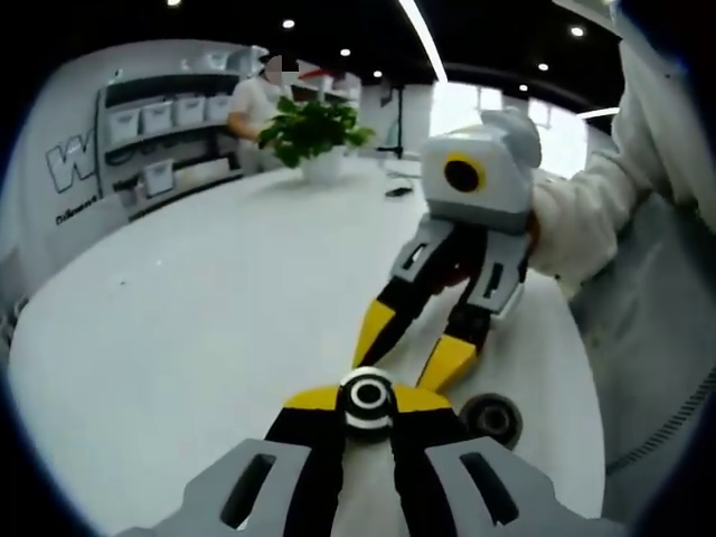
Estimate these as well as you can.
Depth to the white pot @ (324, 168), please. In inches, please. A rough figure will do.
Maybe 28 inches.
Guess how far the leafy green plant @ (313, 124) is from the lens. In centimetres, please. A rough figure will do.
I'd estimate 58 centimetres.
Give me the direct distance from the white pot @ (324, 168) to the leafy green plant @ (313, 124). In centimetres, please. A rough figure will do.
Approximately 15 centimetres.
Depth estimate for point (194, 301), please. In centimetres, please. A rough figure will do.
Roughly 21 centimetres.
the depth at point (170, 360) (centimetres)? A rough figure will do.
Maybe 14 centimetres.
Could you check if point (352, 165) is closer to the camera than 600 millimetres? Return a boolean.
false
